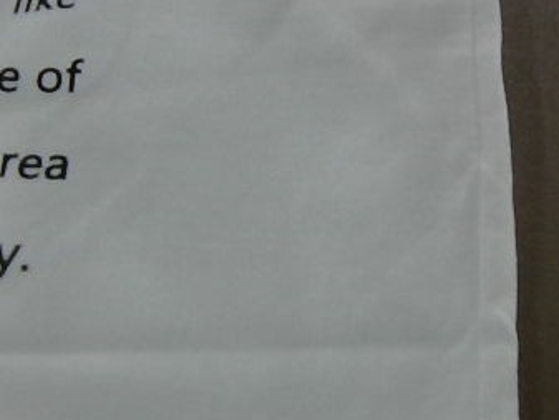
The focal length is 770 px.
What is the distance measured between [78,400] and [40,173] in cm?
5.5

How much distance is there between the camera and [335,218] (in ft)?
0.588

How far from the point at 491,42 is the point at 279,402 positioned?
0.099 m

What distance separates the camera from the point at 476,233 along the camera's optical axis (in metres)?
0.172

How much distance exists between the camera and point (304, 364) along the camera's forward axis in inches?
6.78

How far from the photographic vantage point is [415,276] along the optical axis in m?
0.172

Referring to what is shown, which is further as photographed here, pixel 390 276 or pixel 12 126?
pixel 12 126

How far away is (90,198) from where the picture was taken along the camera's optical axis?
0.190 m

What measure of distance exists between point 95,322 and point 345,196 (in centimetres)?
6.4

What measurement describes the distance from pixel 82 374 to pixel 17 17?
9.3 cm

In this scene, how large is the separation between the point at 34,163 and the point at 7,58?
0.097 ft

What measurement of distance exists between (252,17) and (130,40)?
0.104 ft

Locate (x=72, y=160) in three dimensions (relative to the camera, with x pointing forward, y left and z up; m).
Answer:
(0.194, 0.050, 0.012)

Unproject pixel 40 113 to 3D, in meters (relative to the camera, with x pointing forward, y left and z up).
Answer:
(0.198, 0.059, 0.024)

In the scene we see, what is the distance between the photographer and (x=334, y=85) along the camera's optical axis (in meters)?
0.188

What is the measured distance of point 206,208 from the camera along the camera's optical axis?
0.608ft

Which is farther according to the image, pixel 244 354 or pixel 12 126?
pixel 12 126

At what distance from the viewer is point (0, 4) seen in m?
0.208

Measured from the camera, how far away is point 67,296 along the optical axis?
0.185 metres

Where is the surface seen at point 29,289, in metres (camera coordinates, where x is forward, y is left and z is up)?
(0.186, 0.057, -0.018)

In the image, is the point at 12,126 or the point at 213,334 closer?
the point at 213,334
